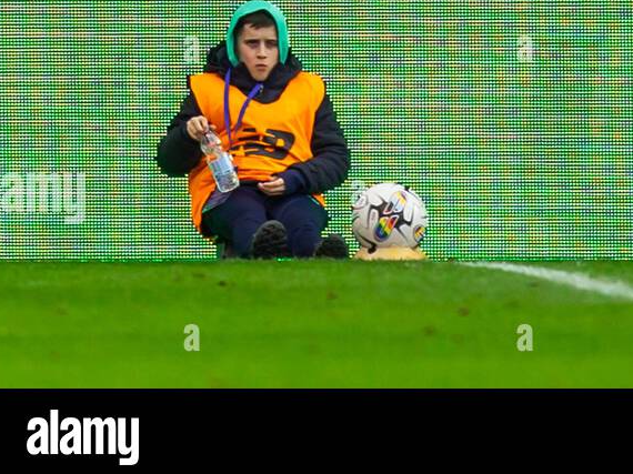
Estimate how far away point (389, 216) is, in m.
9.812
